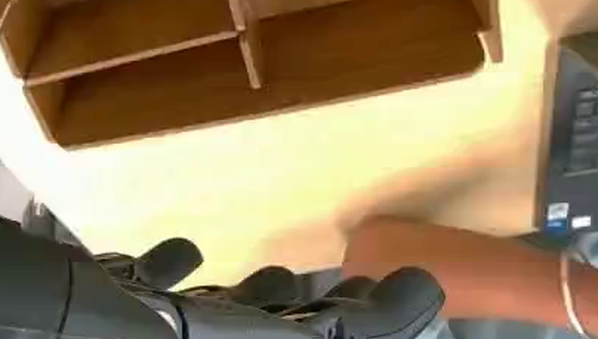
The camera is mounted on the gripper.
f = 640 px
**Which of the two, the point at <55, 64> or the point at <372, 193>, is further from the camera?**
point at <372, 193>

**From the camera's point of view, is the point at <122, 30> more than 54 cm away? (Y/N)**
N

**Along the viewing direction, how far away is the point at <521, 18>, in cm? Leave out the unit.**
41.5

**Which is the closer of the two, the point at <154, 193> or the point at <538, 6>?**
point at <538, 6>

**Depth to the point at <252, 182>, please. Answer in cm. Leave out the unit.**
54.3

